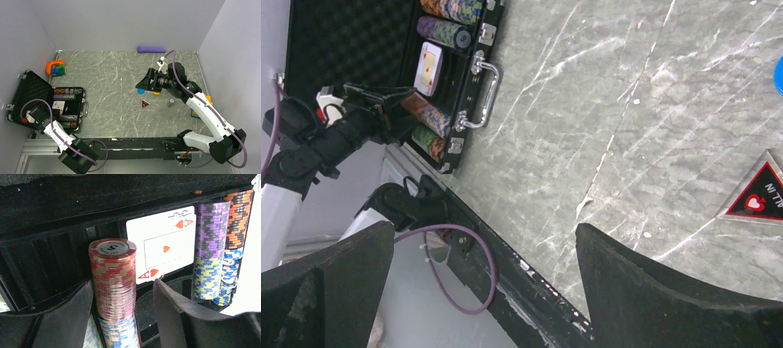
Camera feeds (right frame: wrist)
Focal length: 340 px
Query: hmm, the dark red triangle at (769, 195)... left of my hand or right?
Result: Right
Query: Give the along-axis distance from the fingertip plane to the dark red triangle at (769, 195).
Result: 9.0 centimetres
